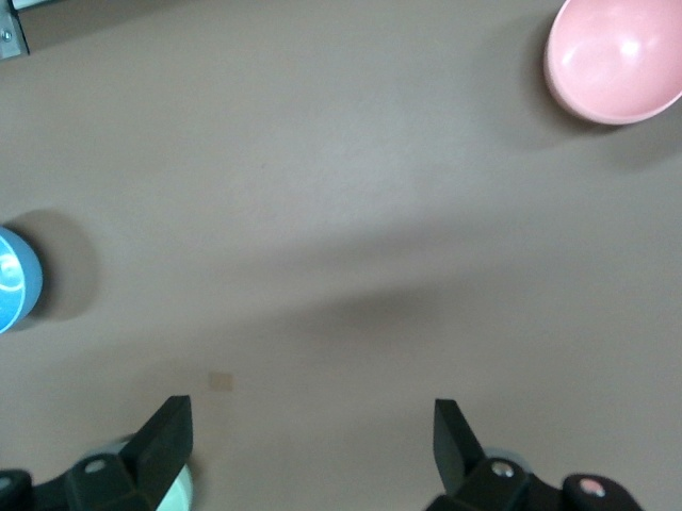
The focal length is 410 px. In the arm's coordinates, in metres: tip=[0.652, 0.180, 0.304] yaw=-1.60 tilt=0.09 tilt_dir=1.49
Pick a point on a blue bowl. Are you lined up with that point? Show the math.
Blue bowl: pixel (19, 265)
Going straight down, the gripper lands at: (354, 279)
Gap right in the picture ~ -0.363 m
Gap up in the picture ~ 0.023 m
Picture right, in the arm's axes = (cos(yaw), sin(yaw)) = (cos(-1.60), sin(-1.60)) = (-0.029, -1.000)
Picture up, in the arm's axes = (-sin(yaw), cos(yaw)) = (1.000, -0.029)
Move = gap right * picture right + gap up * picture up = -0.363 * (-0.029, -1.000) + 0.023 * (1.000, -0.029) = (0.034, 0.362) m
Goal = tip + move = (0.652, 0.180) + (0.034, 0.362) = (0.686, 0.542) m
Distance to move = sqrt(0.034**2 + 0.362**2) = 0.364 m
Lined up (within 0.02 m)? 0.364 >= 0.02, so no
